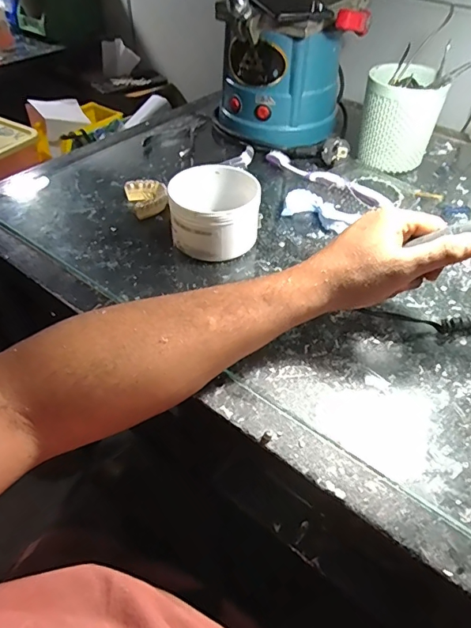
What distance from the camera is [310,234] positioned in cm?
50.4

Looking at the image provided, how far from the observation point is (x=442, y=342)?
1.309 feet

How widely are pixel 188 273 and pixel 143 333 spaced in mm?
151

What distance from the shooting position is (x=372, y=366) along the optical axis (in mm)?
377

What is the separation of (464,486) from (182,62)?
1.09m

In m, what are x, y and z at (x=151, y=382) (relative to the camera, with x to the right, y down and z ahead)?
(-0.058, 0.047, 0.314)

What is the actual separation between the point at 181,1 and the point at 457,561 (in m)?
1.15

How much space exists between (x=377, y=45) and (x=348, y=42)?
0.04m

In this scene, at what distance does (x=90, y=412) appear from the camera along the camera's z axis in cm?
30.8

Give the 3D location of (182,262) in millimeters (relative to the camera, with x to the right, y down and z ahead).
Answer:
(-54, -53, 468)

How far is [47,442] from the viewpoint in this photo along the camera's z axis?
0.31 metres

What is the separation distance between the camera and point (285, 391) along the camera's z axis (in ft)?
1.18

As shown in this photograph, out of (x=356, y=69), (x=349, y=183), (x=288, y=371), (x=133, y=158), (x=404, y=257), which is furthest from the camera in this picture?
(x=356, y=69)

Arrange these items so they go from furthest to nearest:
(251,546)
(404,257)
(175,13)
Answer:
(175,13) > (251,546) > (404,257)

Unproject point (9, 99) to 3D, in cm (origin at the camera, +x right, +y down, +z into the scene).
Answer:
(-49.3, -46.9, 99.3)

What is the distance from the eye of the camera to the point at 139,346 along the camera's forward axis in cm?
31.5

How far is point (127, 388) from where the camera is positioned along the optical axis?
311 mm

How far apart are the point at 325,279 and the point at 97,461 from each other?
0.36m

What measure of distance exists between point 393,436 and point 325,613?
0.17 m

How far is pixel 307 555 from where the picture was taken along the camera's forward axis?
1.309ft

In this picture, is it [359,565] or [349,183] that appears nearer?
[359,565]

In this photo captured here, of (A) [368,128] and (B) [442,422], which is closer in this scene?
(B) [442,422]

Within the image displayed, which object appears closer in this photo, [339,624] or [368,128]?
[339,624]
